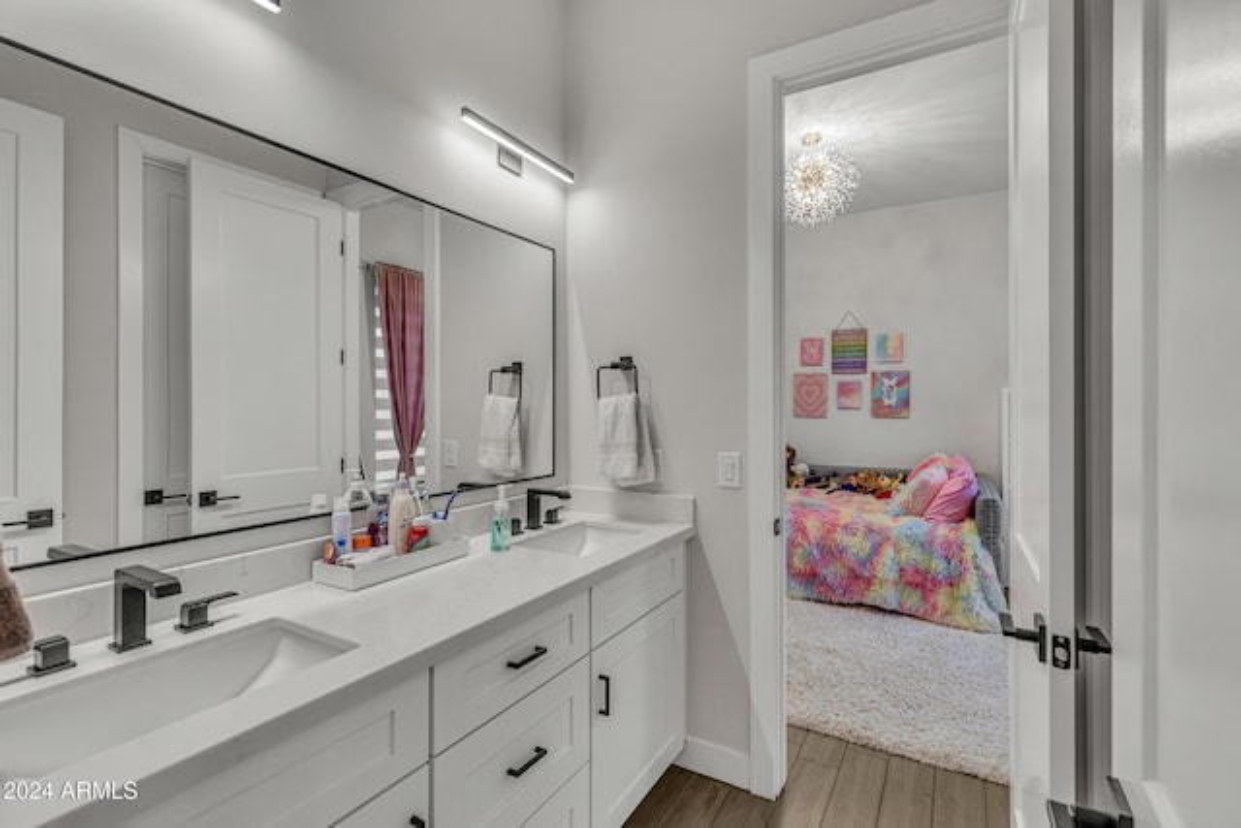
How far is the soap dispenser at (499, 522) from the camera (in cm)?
182.3
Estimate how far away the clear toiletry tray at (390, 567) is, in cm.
145.7
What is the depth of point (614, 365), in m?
2.27
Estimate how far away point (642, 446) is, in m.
2.18
